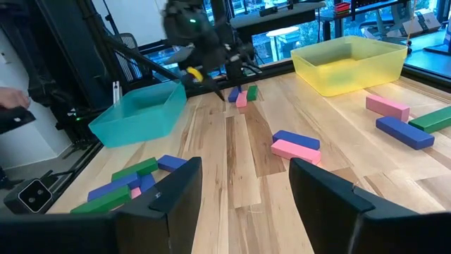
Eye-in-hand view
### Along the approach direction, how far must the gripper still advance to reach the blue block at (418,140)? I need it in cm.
Roughly 18.0 cm

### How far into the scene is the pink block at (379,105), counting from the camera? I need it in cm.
Roughly 39.3 cm

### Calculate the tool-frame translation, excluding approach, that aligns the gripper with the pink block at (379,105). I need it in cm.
Right 24.6 cm / down 4.7 cm

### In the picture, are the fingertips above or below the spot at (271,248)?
Above

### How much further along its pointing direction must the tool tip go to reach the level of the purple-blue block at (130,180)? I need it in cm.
Roughly 20.5 cm

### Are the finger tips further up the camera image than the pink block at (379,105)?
No

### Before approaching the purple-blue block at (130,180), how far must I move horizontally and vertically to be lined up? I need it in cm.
Left 16.6 cm / down 14.5 cm

